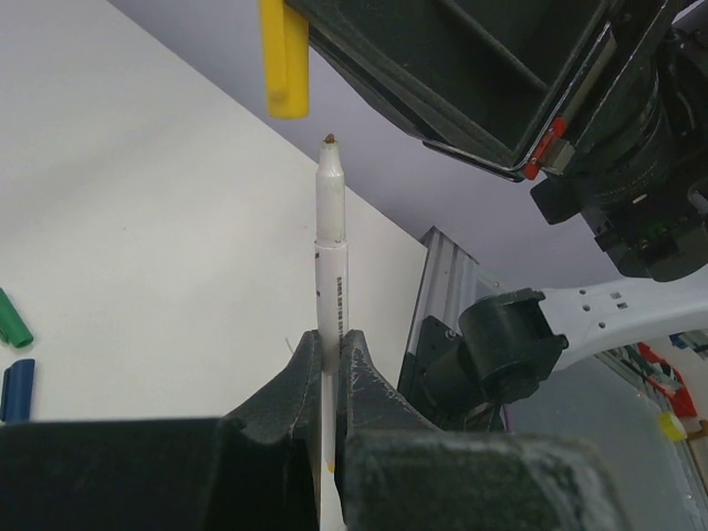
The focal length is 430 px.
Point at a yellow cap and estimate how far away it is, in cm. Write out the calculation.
Position in the image: (285, 33)
Endpoints: (264, 60), (307, 57)
Apparent size = √((307 − 264)² + (60 − 57)²) = 43 px
Physical size ≈ 1.0 cm
Depth = focal length × physical size ÷ apparent size = 430 × 1.0 ÷ 43 = 10.0 cm
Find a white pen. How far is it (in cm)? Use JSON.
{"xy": [330, 243], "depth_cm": 12.8}
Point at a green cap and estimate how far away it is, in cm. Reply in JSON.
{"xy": [16, 332], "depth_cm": 27.0}
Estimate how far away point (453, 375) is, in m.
0.422
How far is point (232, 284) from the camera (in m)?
0.403
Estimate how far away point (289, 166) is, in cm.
56.8
